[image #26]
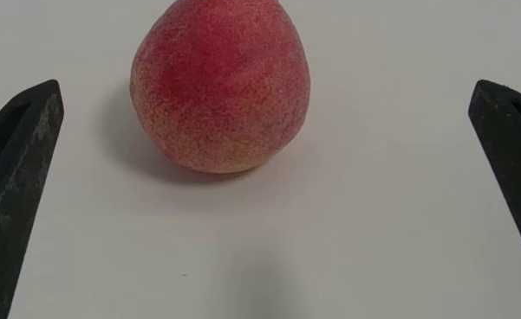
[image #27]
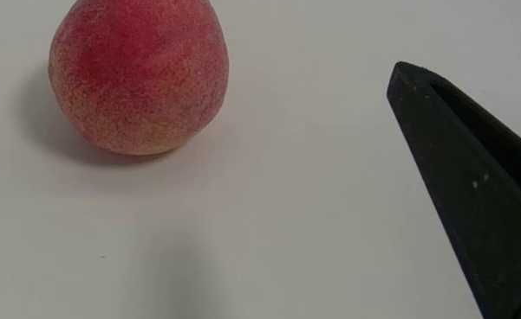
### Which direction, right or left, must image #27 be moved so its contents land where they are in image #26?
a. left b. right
b

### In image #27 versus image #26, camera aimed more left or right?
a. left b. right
b

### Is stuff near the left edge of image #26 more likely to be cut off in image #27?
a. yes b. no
a

